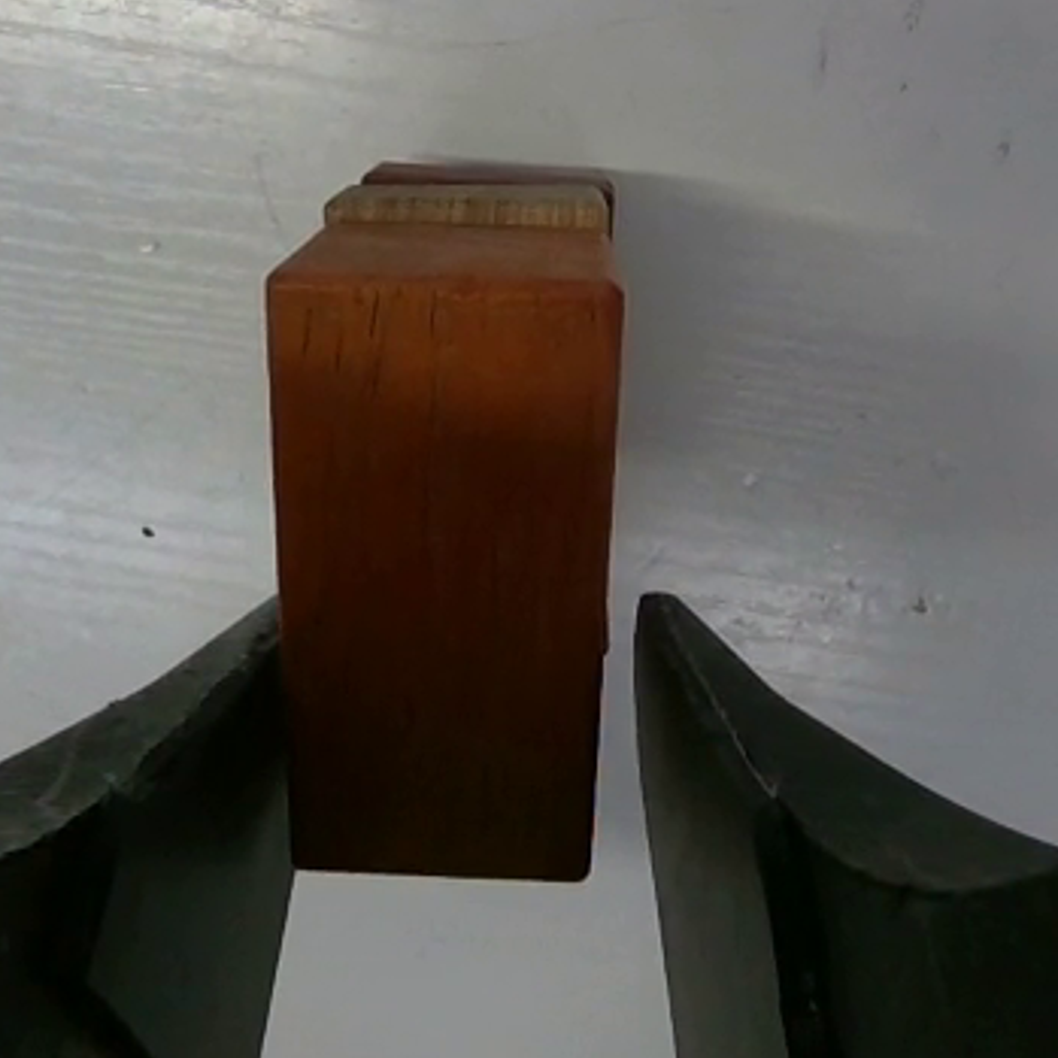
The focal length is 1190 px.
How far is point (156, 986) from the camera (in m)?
0.085
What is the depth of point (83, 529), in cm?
18.4
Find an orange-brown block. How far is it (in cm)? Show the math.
Location: (444, 353)
Endpoints: (280, 533), (607, 533)
Size in the image = 607 - 280 = 327 px
Physical size ~ 2.9 cm
Depth = focal length * physical size / size in the image = 1190 * 2.9 / 327 = 10.6 cm
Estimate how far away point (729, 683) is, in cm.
10.9
